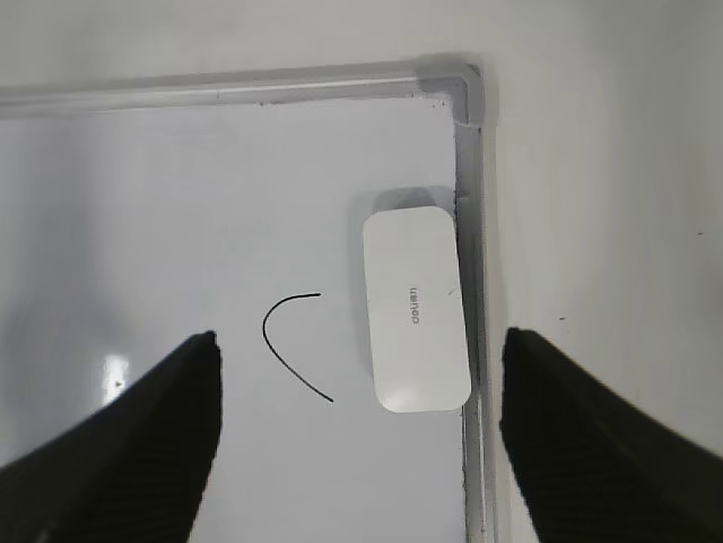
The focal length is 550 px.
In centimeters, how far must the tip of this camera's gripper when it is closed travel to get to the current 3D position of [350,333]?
29.3

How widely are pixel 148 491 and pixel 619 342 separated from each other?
0.371 metres

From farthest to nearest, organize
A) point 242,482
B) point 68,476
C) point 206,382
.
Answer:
point 242,482 → point 206,382 → point 68,476

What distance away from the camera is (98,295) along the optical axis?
17.49 inches

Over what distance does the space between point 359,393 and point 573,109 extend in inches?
10.37

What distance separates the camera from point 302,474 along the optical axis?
0.404m

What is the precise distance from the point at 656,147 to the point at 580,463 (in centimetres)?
38.3

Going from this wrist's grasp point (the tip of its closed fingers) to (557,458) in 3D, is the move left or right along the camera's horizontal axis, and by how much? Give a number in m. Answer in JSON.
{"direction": "right", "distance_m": 0.033}

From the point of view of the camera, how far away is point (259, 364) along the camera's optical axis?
418 mm

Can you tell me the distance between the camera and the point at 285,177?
0.437 m

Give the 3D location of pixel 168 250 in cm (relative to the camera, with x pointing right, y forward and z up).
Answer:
(-15.5, 44.2, 0.0)

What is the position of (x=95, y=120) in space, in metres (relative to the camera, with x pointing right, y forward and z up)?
(-0.225, 0.469, 0.109)

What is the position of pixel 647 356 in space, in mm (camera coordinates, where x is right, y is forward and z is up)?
(196, 385, -73)

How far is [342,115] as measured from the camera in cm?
43.8

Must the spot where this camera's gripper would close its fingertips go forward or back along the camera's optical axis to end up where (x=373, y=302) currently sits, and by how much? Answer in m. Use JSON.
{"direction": "forward", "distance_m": 0.266}

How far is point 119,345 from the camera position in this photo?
1.430 feet

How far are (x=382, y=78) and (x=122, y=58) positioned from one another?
22.4 centimetres

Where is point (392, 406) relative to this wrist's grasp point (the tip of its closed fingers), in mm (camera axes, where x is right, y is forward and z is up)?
(20, 248, -78)

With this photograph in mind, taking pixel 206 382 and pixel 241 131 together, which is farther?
pixel 241 131

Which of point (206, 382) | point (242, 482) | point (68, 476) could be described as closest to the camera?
point (68, 476)

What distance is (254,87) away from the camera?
0.452 metres

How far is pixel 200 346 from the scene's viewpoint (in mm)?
107

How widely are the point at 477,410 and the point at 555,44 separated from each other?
0.914ft

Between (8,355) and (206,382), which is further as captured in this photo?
(8,355)

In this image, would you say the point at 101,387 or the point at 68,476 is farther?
the point at 101,387

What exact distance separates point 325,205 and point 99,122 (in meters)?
0.208

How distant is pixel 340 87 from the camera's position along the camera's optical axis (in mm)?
441
